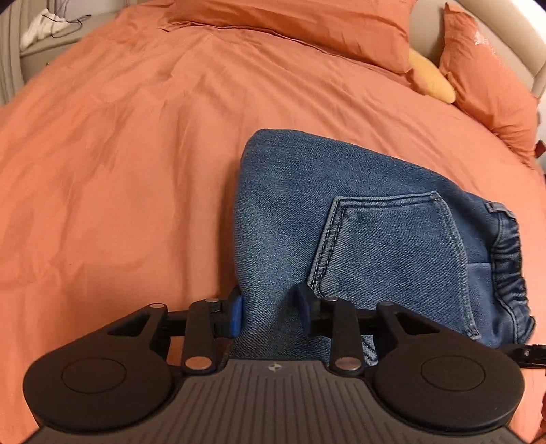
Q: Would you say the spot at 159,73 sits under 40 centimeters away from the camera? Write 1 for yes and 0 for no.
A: 1
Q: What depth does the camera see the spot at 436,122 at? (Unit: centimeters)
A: 41.0 centimeters from the camera.
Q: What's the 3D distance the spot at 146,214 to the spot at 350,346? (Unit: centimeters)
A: I get 15.1 centimeters.
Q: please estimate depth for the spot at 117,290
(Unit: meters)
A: Somewhere near 0.128 meters.
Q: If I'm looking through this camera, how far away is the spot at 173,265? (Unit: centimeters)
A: The camera is 14.7 centimeters from the spot at 173,265.
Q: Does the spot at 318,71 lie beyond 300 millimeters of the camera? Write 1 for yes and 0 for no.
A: 1
